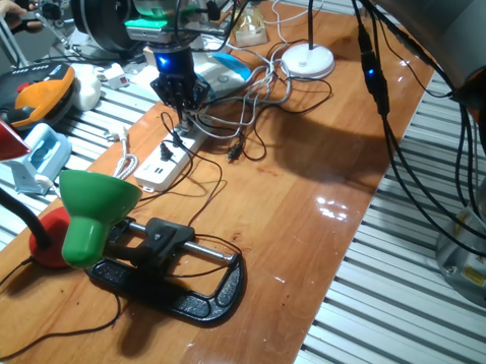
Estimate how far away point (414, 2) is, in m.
0.55
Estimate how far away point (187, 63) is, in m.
0.94
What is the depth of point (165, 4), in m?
0.84
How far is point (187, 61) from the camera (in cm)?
93.6
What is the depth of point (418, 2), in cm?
55.0
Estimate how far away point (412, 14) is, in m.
0.57
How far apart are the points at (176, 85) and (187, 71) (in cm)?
5.0
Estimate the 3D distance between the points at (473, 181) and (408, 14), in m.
0.29
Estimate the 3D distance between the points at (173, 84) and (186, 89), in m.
0.03
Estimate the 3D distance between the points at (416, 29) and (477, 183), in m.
0.27
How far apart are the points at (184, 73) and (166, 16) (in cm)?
11.8
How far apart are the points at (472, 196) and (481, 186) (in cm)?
2.2
